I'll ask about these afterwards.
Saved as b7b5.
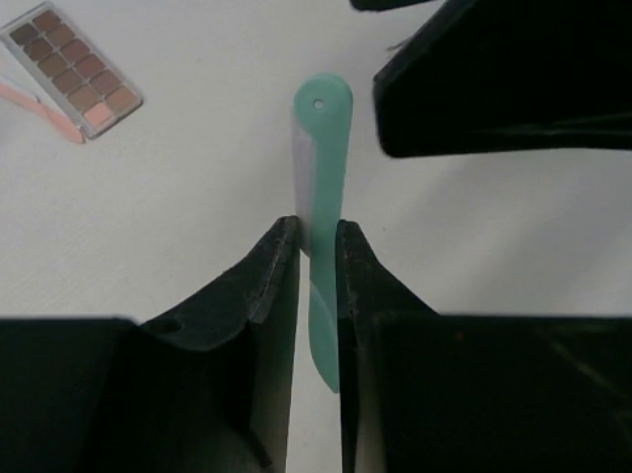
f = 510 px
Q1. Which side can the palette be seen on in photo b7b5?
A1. Left

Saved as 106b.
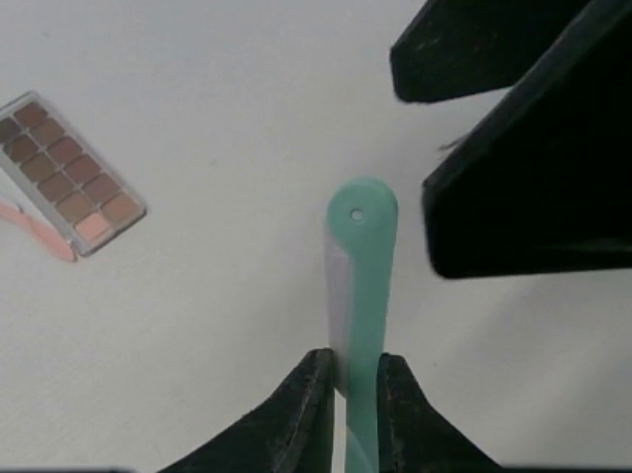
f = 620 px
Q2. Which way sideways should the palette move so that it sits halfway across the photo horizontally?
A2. Right

